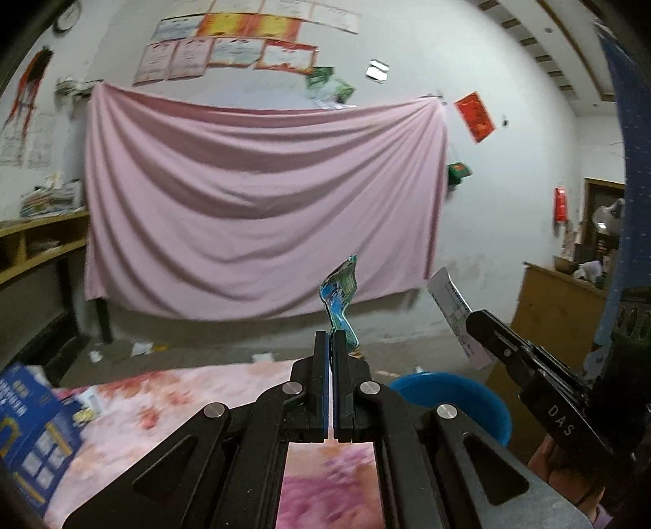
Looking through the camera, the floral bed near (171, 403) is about 267 millimetres away.
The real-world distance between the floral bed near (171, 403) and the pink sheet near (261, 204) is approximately 884 millimetres.
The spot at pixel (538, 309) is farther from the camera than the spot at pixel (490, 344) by 513 millimetres.
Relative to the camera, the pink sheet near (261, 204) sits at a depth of 1007 millimetres.
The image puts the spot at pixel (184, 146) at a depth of 835 millimetres.
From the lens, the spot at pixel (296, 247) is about 1110 millimetres away.
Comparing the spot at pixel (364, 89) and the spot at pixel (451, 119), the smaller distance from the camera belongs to the spot at pixel (364, 89).
